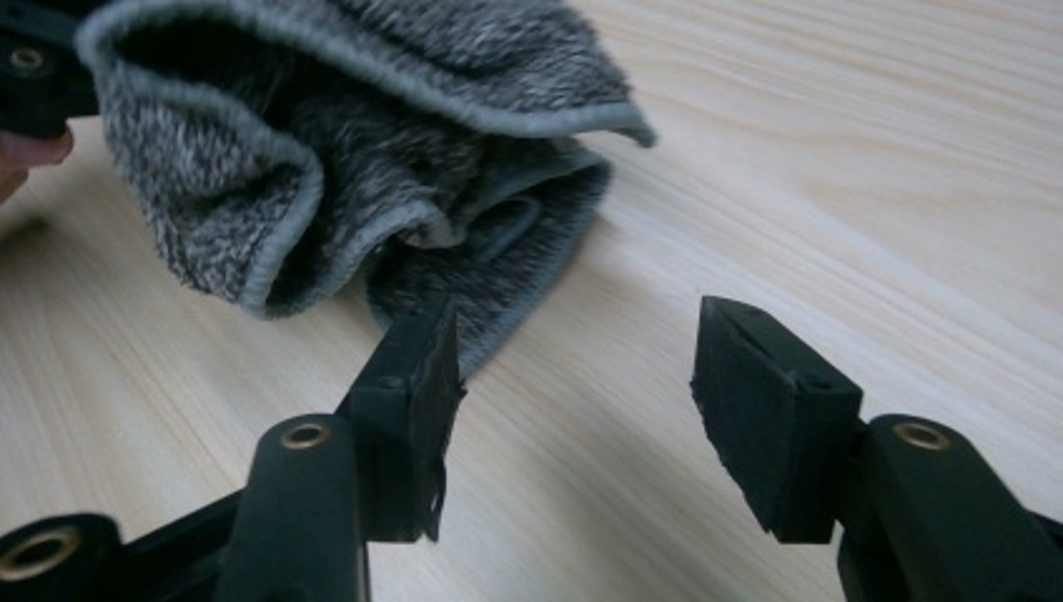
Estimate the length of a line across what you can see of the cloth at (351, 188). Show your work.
Real size ≈ 11.6 cm
Opposite edges: (134, 188), (605, 188)
Size in pixels = 605 - 134 = 471 px
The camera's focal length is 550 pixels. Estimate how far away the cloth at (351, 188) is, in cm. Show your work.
Distance from the camera = focal length × real size / size in pixels = 550 × 11.6 / 471 = 13.5 cm
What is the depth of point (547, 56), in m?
0.124
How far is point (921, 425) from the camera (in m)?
0.066
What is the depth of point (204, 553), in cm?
6.2
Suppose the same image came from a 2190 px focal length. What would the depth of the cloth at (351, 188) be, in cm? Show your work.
Distance from the camera = focal length × real size / size in pixels = 2190 × 11.6 / 471 = 53.9 cm
